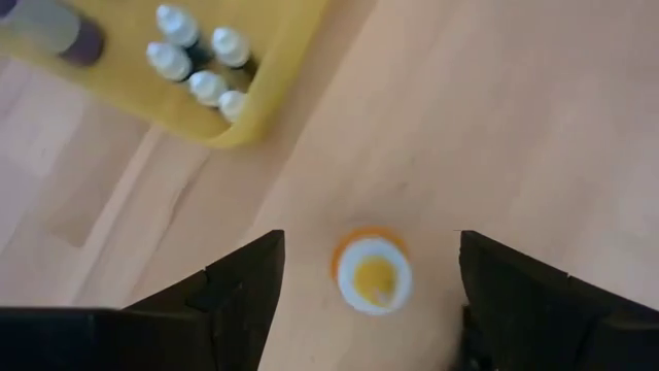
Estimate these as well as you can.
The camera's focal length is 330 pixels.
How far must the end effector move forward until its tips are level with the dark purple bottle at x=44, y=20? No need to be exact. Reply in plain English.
Roughly 5 in.
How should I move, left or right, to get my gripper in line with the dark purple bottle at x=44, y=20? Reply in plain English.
It's left for the dark purple bottle at x=44, y=20.
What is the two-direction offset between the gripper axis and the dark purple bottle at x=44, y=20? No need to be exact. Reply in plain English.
You'd move 7 in left and 3 in up.
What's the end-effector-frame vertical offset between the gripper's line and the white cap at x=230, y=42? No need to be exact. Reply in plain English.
That's 3 in up, gripper frame.
